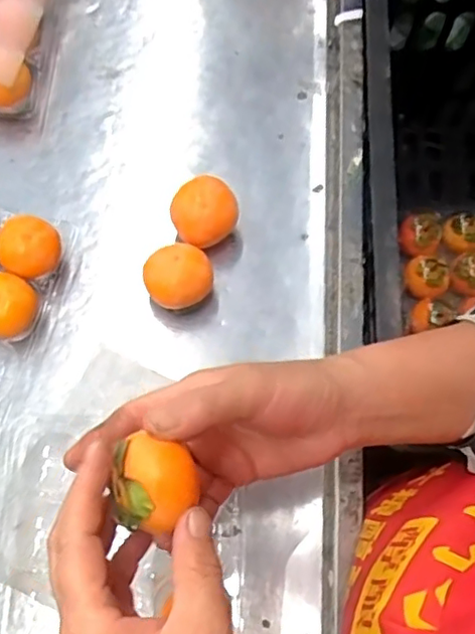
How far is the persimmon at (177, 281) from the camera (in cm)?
47.3
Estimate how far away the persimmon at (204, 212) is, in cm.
48.0
